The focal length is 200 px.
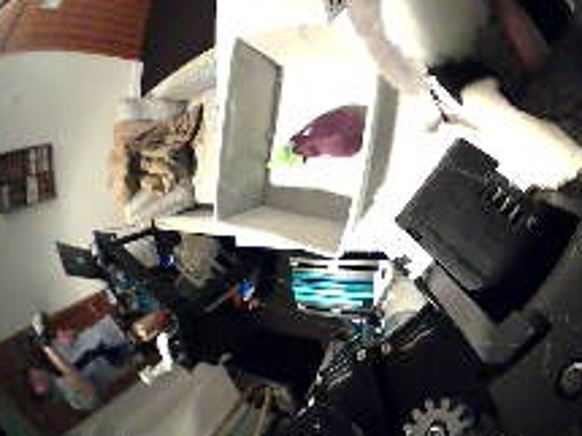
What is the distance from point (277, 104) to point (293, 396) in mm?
1557

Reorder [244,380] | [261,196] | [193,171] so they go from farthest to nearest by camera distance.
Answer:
1. [244,380]
2. [193,171]
3. [261,196]

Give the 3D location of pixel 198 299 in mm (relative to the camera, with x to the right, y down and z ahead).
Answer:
(-394, 347, 807)

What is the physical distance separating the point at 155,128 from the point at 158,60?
1.71 meters

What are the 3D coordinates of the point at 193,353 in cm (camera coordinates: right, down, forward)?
(-47.5, 65.2, 82.9)

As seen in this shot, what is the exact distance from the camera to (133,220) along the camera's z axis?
88.7cm

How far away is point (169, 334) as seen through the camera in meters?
0.68

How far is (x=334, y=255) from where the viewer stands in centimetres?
27.2

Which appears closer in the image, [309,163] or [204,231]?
[309,163]

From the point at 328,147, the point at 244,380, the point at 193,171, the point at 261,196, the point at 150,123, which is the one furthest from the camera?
the point at 244,380

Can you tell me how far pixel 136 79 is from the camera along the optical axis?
1.79 metres

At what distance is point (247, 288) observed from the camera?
120.5cm

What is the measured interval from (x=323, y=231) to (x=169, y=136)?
94.0 cm

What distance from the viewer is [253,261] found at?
1.17 m

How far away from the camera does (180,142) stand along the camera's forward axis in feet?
2.99

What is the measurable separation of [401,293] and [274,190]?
358 millimetres

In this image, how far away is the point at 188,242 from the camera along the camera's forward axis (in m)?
1.29

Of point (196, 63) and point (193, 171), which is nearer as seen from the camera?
point (196, 63)

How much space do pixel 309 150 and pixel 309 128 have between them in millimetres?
38

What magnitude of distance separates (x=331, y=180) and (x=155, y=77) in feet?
8.28

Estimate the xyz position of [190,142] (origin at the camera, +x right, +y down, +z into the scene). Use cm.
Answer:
(-54.8, -40.5, 101.1)

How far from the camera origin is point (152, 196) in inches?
35.77

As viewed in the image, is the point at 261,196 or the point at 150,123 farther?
the point at 150,123
